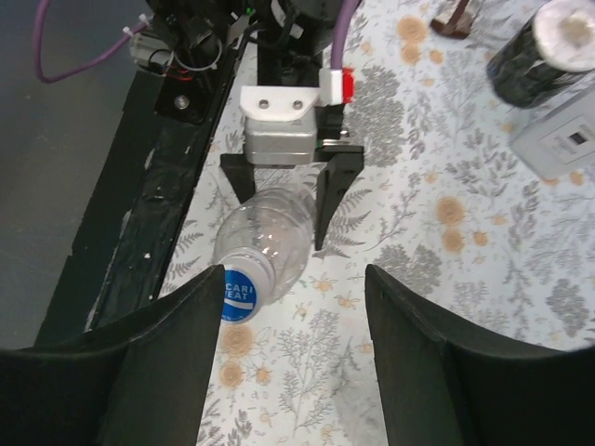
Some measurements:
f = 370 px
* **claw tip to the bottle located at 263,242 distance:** 0.054 m.
